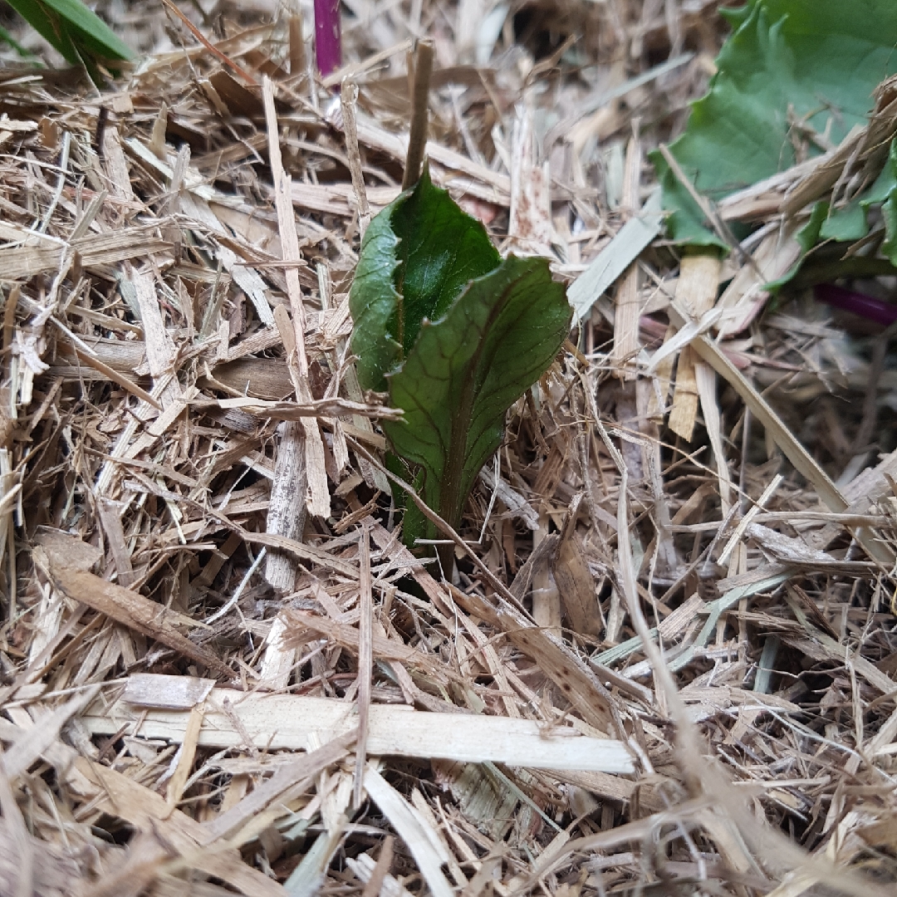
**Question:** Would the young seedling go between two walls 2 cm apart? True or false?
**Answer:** False.

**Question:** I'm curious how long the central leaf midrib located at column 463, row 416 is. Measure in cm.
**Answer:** ~3.7 cm.

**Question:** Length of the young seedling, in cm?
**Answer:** ~5.6 cm.

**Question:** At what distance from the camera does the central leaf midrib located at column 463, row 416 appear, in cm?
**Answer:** ~14.0 cm.

